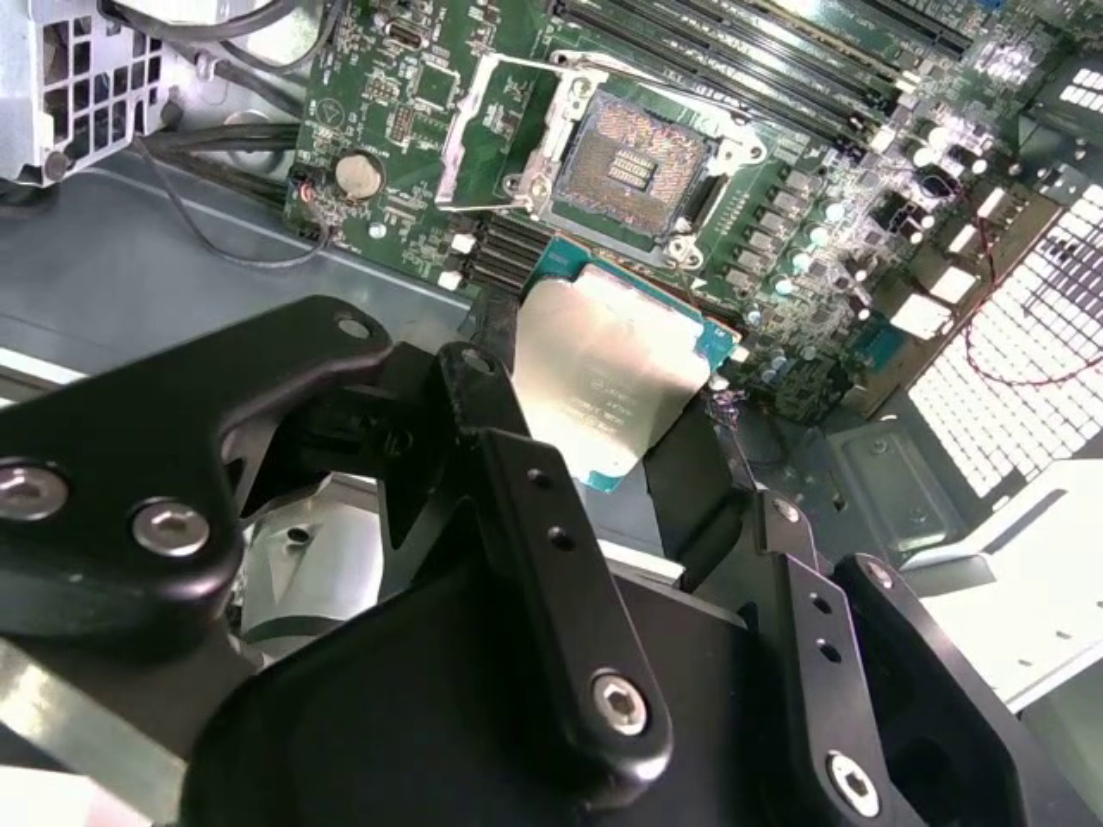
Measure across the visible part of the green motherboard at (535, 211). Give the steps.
Actual size ≈ 31.1 cm
Endpoints: (288, 211), (960, 211)
Apparent size = 960 - 288 = 672 px
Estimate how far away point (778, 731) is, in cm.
7.3
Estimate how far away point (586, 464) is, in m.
0.154
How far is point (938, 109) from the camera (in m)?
0.288
